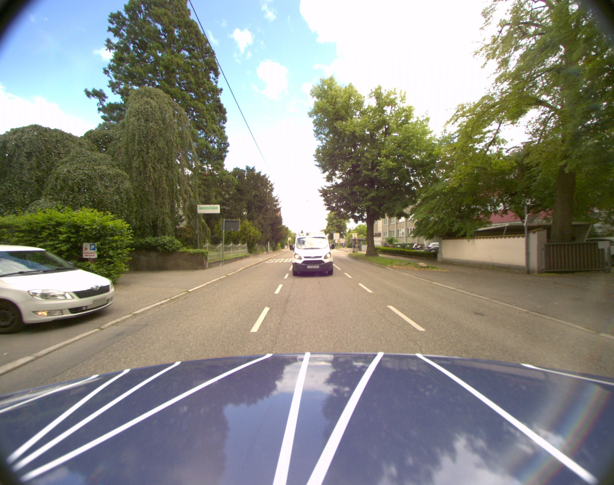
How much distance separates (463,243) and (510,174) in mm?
5959

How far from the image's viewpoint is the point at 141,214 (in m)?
11.6

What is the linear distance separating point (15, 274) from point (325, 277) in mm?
9094

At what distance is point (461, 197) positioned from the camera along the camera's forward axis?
14695 mm

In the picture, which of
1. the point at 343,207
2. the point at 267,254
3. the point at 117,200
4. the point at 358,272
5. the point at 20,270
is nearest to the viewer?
the point at 20,270

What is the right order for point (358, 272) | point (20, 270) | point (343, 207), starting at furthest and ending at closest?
point (343, 207) > point (358, 272) > point (20, 270)

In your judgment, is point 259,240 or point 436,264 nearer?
point 436,264

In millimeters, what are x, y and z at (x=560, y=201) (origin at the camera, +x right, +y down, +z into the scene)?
(11107, -1801, 9417)

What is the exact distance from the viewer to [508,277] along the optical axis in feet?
30.4

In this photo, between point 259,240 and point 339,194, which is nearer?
point 339,194

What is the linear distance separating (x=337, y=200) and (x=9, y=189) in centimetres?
1837

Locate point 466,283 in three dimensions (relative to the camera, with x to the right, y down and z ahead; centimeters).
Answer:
(640, 167, 863)

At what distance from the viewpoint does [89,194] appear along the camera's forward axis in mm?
8408

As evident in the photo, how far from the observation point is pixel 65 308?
4.01 meters

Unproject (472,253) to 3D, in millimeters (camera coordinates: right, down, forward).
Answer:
(9956, 683, 12959)

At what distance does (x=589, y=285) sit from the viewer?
7.38m

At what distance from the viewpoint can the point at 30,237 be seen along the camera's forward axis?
6954 millimetres

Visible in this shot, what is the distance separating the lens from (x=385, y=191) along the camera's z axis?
1847 cm

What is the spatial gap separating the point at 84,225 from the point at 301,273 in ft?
25.0

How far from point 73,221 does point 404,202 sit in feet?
63.6

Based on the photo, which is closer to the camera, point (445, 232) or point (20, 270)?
point (20, 270)

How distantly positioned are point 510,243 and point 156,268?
18.4m

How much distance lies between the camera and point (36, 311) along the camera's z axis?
3780mm
